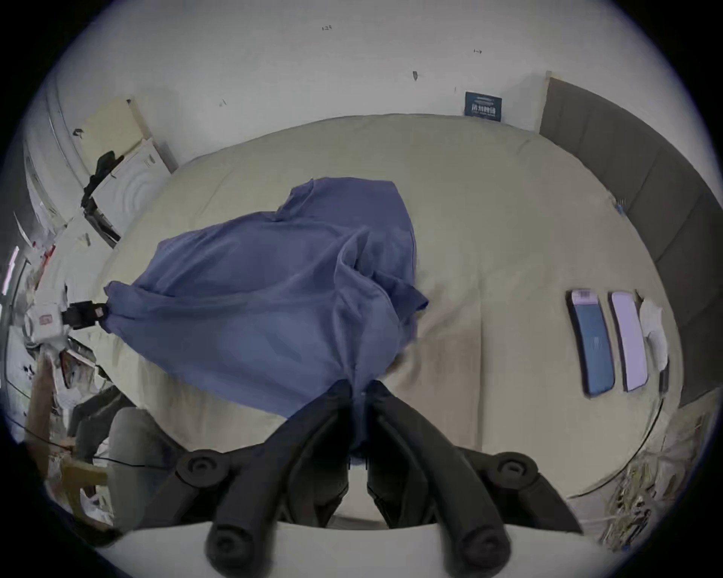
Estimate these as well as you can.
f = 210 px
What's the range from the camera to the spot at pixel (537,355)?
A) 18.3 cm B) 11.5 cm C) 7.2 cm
A
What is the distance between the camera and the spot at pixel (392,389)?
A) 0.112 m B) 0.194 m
B
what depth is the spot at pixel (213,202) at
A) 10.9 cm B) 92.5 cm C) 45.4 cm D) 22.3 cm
C
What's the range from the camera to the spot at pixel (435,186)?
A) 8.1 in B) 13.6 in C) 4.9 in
B
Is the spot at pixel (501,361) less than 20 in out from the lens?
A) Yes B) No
A
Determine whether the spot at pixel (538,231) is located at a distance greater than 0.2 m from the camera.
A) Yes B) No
A
